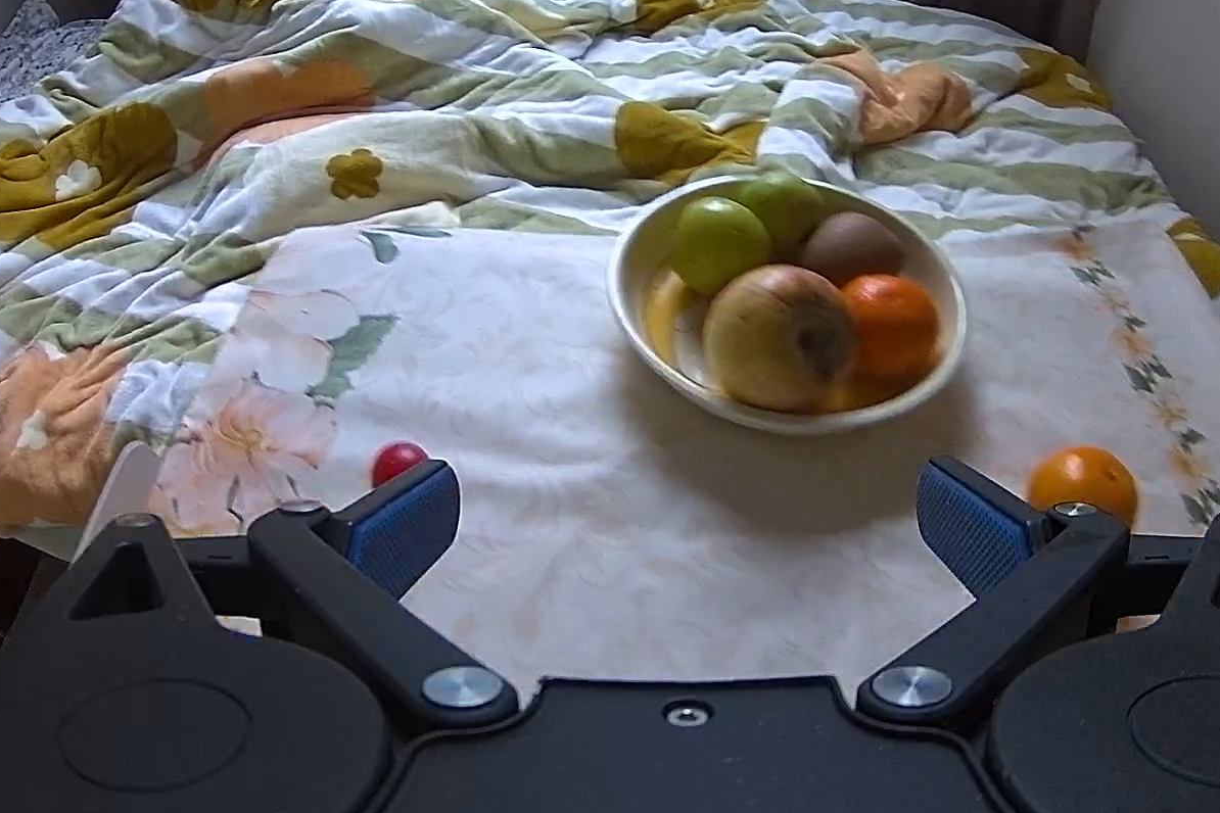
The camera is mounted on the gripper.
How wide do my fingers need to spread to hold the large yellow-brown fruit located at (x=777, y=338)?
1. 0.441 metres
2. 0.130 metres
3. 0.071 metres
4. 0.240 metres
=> 3. 0.071 metres
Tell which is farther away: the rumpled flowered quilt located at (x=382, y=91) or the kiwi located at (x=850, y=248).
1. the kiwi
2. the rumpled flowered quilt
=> 2. the rumpled flowered quilt
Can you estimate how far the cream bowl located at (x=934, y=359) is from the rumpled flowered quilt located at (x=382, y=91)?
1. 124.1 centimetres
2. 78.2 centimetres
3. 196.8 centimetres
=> 2. 78.2 centimetres
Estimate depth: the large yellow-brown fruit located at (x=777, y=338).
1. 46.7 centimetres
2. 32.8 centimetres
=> 2. 32.8 centimetres
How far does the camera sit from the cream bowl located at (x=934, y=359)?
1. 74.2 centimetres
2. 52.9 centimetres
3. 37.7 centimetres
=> 3. 37.7 centimetres
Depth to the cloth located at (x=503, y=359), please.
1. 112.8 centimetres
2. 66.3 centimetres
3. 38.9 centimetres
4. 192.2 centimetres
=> 3. 38.9 centimetres
